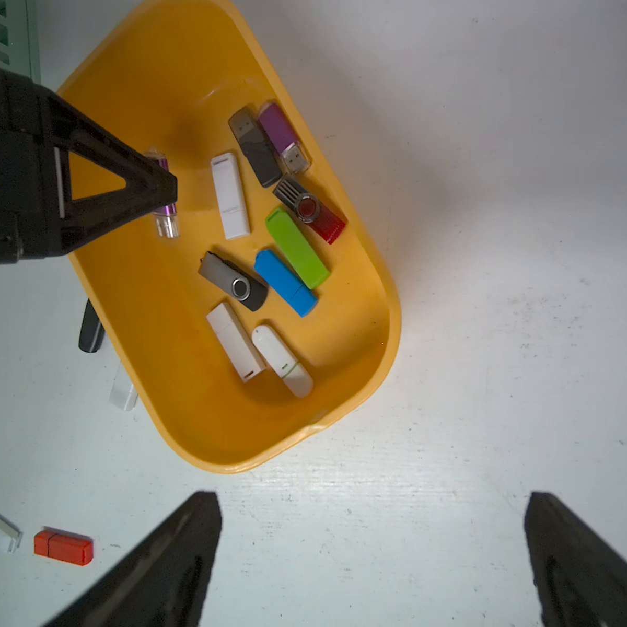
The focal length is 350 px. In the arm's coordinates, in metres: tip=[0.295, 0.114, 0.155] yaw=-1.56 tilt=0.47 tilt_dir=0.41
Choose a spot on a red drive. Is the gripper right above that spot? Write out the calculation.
Red drive: at (63, 547)
Spot straight below the gripper: (406, 384)
Offset right in the picture ≈ -0.287 m
Offset up in the picture ≈ -0.142 m
Picture right, in the arm's axes = (cos(yaw), sin(yaw)) = (cos(-1.56), sin(-1.56)) = (0.011, -1.000)
Picture up, in the arm's axes = (-sin(yaw), cos(yaw)) = (1.000, 0.011)
Move = offset right × picture right + offset up × picture up = -0.287 × (0.011, -1.000) + (-0.142) × (1.000, 0.011) = (-0.145, 0.285) m
Target = tip + move = (0.295, 0.114) + (-0.145, 0.285) = (0.150, 0.399) m
Distance to move = √((-0.145)² + 0.285²) = 0.320 m
Lined up (within 0.02 m)? 0.320 ≥ 0.02, so no
